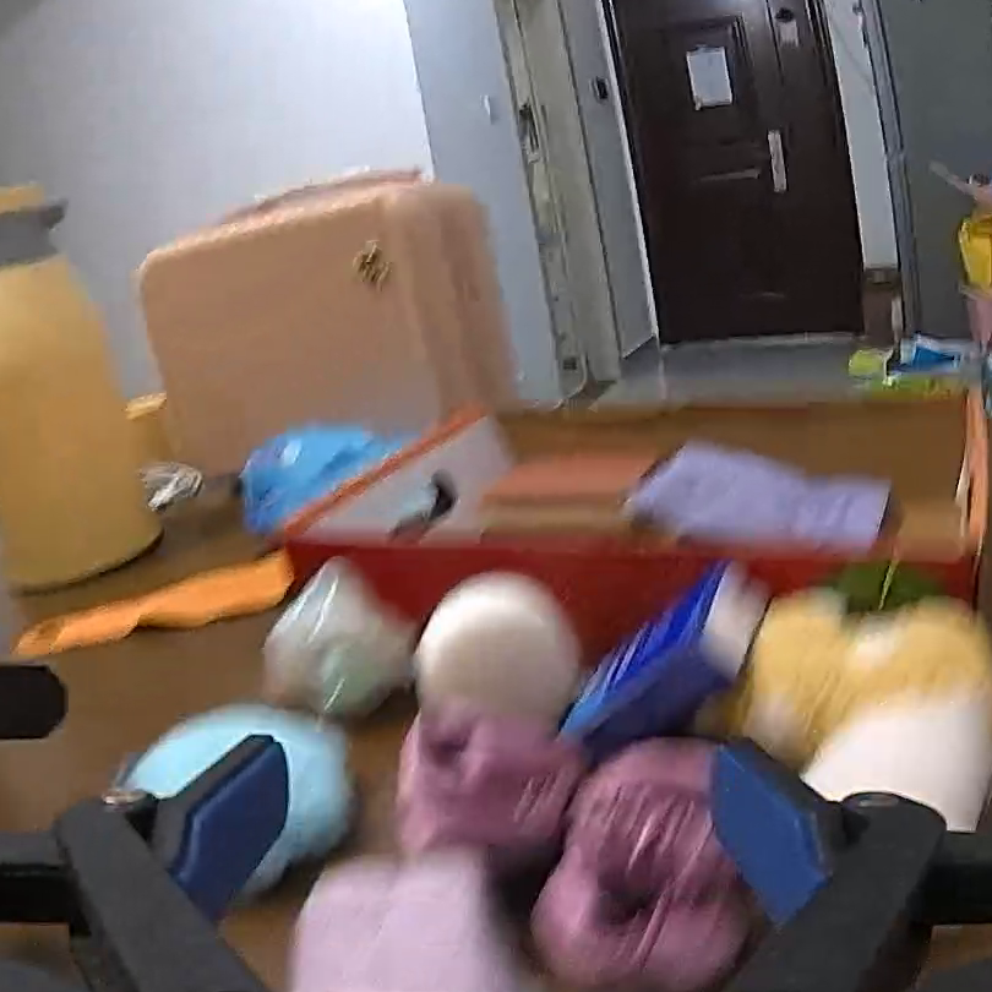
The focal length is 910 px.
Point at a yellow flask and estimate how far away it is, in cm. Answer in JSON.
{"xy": [42, 391], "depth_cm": 62.6}
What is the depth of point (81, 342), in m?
0.646
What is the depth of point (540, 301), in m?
3.645
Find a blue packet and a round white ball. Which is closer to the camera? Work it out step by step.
Blue packet: at (660, 666), depth: about 30.8 cm
Round white ball: at (497, 654), depth: about 34.9 cm
Compare the depths: 30.8 < 34.9
Answer: blue packet
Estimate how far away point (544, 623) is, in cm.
35.2
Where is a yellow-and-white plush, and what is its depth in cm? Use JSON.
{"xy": [881, 685], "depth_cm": 26.3}
